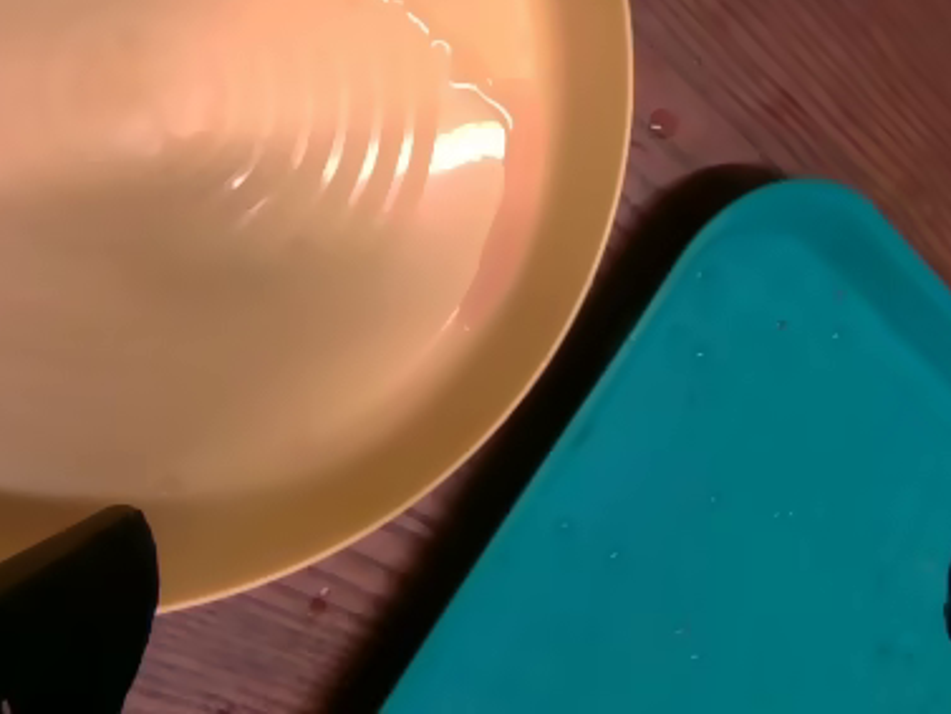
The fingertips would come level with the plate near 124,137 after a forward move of 79mm.
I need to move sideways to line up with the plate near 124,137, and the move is 82mm to the left.
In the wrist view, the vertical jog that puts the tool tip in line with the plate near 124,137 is 25mm up.
